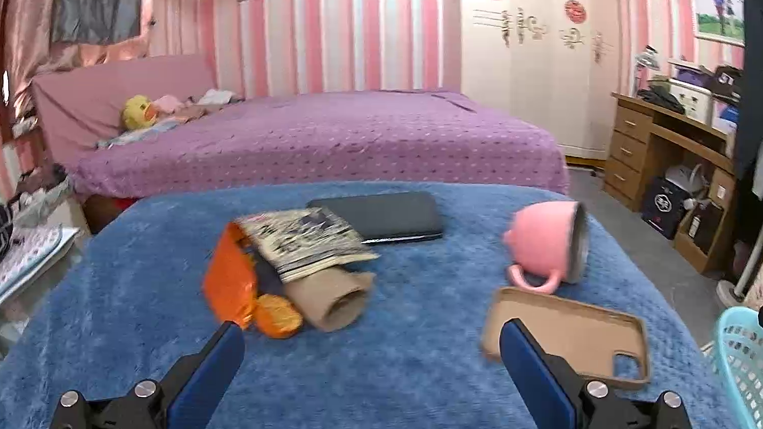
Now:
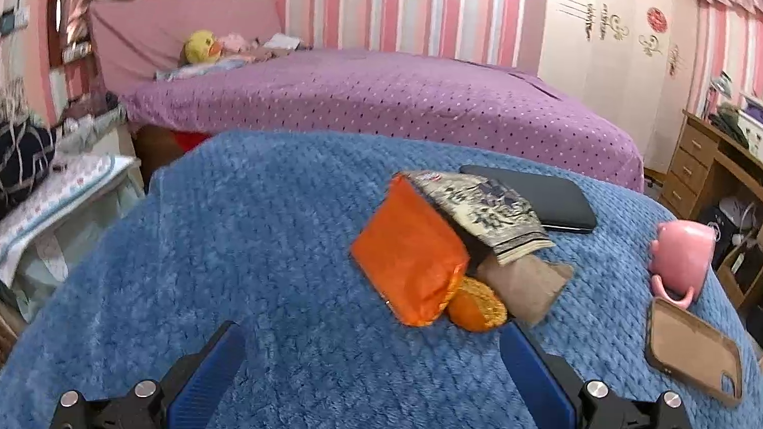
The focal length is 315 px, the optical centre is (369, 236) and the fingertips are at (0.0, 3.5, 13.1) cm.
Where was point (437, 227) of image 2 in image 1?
[239, 258]
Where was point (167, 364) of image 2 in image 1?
[84, 372]
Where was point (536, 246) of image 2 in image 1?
[335, 261]
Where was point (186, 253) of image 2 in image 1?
[98, 300]
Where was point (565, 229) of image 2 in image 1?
[405, 240]
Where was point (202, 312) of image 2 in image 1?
[105, 337]
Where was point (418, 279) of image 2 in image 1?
[234, 300]
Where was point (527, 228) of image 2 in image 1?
[326, 247]
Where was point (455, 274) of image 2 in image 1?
[247, 293]
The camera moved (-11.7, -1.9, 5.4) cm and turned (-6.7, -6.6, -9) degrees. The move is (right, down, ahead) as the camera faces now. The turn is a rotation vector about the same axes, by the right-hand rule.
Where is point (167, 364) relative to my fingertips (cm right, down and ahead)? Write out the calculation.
In image 1: (84, 372)
Lens distortion: too large to triangulate
Depth by eye ~ 14.6 cm
Right of the camera ~ -12.0 cm
Down from the camera ~ 7.6 cm
From the fingertips = (right, down, depth) - fingertips = (-12.0, 7.6, 14.6) - (0.0, 3.5, 13.1) = (-12.0, 4.1, 1.5) cm
Is that point where the fingertips would close? no
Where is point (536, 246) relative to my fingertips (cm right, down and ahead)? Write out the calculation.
In image 1: (335, 261)
Lens distortion: too large to triangulate
Depth by eye ~ 19.6 cm
Right of the camera ~ 11.5 cm
Down from the camera ~ 0.7 cm
From the fingertips = (right, down, depth) - fingertips = (11.5, 0.7, 19.6) - (0.0, 3.5, 13.1) = (11.5, -2.8, 6.5) cm
Is that point where the fingertips would close? no
